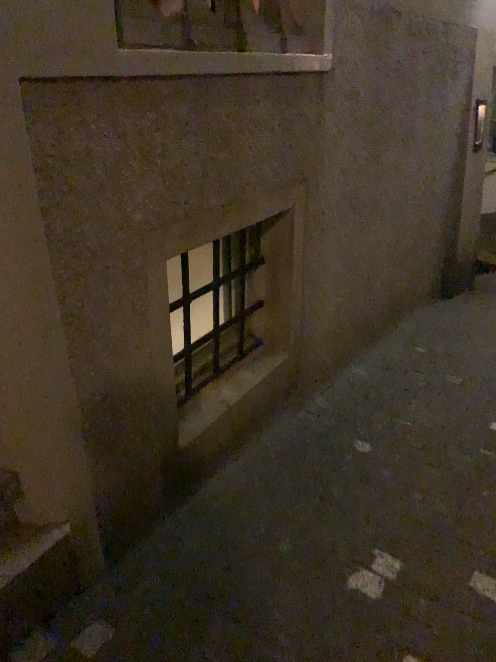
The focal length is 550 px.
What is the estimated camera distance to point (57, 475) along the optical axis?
1.43 m

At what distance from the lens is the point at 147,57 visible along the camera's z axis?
137 cm

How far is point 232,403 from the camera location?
221 centimetres

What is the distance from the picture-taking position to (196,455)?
81.1 inches

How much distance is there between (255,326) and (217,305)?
40 cm

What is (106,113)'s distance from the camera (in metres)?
1.30

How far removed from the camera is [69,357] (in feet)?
4.47

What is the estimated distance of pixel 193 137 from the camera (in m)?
1.61

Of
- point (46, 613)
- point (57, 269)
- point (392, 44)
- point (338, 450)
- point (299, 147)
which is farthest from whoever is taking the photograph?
point (392, 44)

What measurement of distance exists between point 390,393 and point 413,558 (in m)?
1.30

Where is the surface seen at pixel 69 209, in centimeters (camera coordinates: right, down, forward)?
(-41, -26, 127)

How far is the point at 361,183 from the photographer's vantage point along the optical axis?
2.90 metres

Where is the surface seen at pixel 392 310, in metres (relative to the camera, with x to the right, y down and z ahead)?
(1.08, -0.10, 4.06)

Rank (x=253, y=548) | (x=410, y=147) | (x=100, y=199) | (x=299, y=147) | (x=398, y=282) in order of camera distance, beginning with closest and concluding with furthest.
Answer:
(x=100, y=199) → (x=253, y=548) → (x=299, y=147) → (x=410, y=147) → (x=398, y=282)

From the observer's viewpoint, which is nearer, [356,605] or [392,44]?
[356,605]

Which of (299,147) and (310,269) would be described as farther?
(310,269)

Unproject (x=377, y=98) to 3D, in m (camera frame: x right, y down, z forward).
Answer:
(0.68, -1.17, 2.84)

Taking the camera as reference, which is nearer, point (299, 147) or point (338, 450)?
point (299, 147)

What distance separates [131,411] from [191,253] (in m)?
0.63

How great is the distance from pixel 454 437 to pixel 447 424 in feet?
0.40

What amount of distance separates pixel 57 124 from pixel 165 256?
50 centimetres

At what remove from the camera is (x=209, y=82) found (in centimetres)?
162

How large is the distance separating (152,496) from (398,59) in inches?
102
